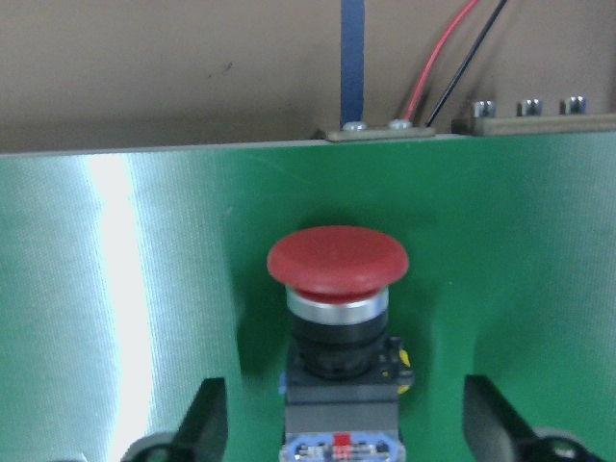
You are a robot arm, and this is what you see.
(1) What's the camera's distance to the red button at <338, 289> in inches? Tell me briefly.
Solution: The depth of the red button at <338, 289> is 4.7 inches.
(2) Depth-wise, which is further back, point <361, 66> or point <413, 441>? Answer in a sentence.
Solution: Of point <361, 66> and point <413, 441>, the one sitting further away is point <361, 66>.
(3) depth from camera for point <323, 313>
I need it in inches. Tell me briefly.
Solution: The distance between the lens and point <323, 313> is 4.9 inches.
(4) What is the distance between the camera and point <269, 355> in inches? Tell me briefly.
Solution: The image puts point <269, 355> at a depth of 6.2 inches.
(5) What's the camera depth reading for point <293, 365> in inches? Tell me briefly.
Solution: Measured from the camera, point <293, 365> is 5.3 inches away.
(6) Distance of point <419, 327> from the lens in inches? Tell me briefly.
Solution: The image puts point <419, 327> at a depth of 6.1 inches.
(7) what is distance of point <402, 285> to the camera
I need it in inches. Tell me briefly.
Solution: The z-distance from the camera to point <402, 285> is 5.9 inches.
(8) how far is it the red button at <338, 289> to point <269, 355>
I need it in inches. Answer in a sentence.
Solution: Point <269, 355> lies at a distance from the red button at <338, 289> of about 2.0 inches.
